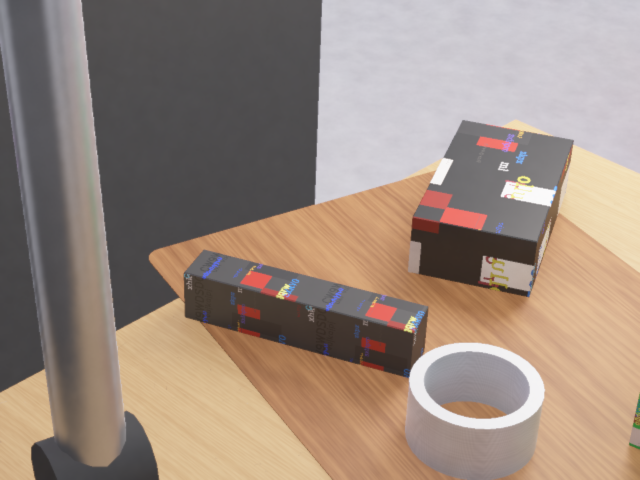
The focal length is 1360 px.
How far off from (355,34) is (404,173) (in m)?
0.713

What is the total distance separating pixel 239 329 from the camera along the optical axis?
3.566 ft

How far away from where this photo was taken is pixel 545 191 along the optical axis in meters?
1.178

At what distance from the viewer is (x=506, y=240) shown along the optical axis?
112.0 centimetres

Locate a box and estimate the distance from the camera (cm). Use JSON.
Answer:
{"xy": [306, 312], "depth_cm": 105.2}

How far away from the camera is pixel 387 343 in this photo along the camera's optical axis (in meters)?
1.037

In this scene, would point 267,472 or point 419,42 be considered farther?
point 419,42

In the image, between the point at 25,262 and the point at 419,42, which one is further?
the point at 419,42

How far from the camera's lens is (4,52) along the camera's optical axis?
663 mm

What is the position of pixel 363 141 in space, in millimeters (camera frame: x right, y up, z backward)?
(98, 222, -3066)

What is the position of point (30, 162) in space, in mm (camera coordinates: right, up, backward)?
(-146, 39, -684)

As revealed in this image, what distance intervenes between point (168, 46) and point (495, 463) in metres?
0.651

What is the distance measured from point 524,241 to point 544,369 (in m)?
0.113

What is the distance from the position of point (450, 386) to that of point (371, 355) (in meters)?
0.070

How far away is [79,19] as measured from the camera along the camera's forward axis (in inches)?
26.05

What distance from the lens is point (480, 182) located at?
118.7 cm

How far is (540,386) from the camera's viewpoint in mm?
969

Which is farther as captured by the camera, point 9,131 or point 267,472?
point 9,131
